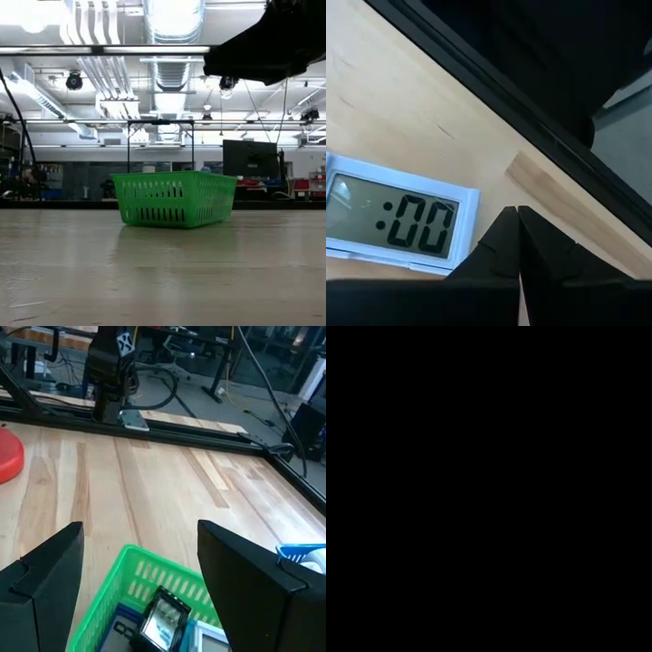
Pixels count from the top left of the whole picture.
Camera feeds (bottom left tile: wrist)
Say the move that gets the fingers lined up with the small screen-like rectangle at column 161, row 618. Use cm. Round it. Right by 2 cm; down by 13 cm.
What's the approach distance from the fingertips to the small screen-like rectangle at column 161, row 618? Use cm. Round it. 9 cm.
